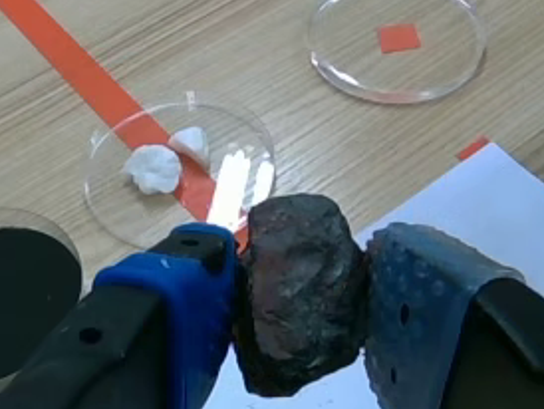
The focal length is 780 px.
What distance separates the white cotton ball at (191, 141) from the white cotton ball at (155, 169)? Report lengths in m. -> 0.023 meters.
